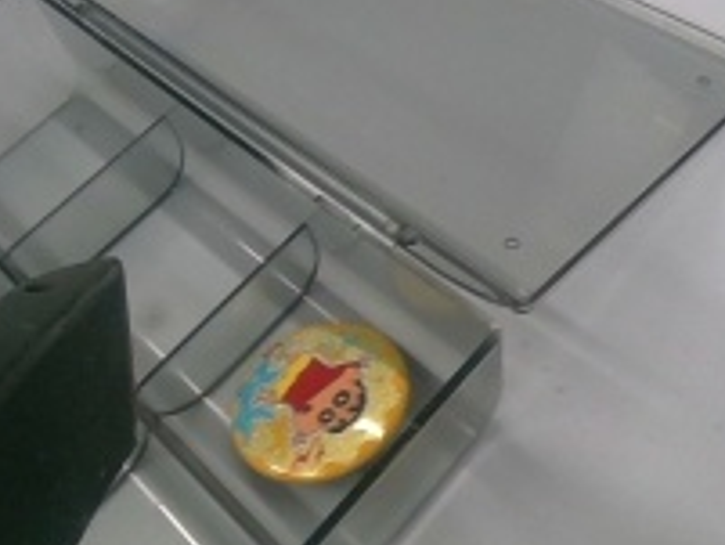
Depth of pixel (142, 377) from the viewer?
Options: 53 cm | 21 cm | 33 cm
21 cm
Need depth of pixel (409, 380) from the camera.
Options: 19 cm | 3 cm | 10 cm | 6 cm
19 cm
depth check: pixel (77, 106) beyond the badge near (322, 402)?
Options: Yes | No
Yes
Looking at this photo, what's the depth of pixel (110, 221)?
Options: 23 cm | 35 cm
23 cm
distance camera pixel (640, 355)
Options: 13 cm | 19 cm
19 cm
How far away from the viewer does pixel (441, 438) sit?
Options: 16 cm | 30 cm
16 cm
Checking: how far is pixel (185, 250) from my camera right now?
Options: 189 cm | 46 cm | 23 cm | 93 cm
23 cm
